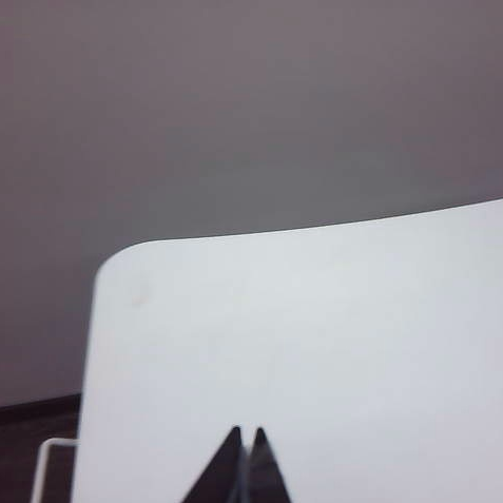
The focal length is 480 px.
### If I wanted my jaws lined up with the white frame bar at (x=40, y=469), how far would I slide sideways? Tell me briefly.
About 16.6cm to the left, I think.

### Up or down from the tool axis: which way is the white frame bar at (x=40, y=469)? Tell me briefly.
The gripper should go down.

